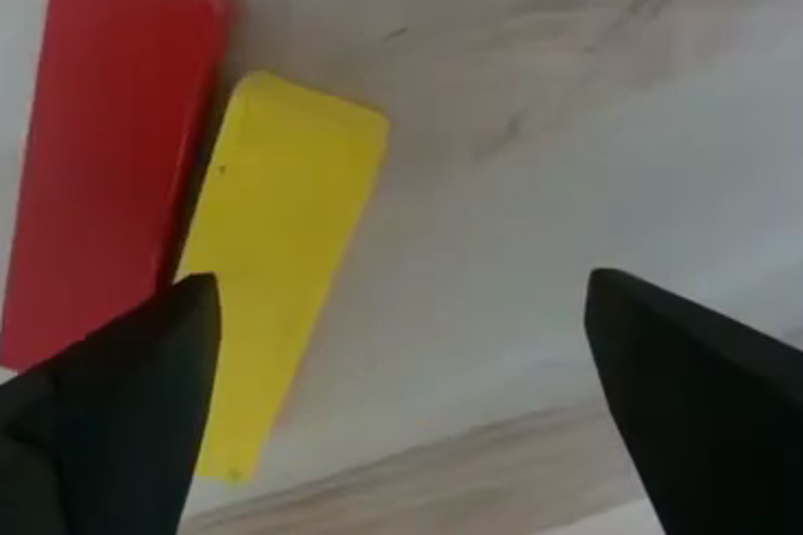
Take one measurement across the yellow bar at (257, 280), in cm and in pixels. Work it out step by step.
Physical size ~ 2.5 cm
Edges: (183, 255), (323, 304)
Size in pixels = sqrt((323 - 183)**2 + (304 - 255)**2) = 148 px
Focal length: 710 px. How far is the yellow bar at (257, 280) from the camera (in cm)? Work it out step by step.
Distance from the camera = focal length * physical size / size in pixels = 710 * 2.5 / 148 = 12.0 cm
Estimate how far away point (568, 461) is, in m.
0.148
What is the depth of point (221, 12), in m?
0.105
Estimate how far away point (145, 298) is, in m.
0.121
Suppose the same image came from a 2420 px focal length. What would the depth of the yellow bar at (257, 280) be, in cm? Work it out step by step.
Distance from the camera = focal length * physical size / size in pixels = 2420 * 2.5 / 148 = 40.9 cm
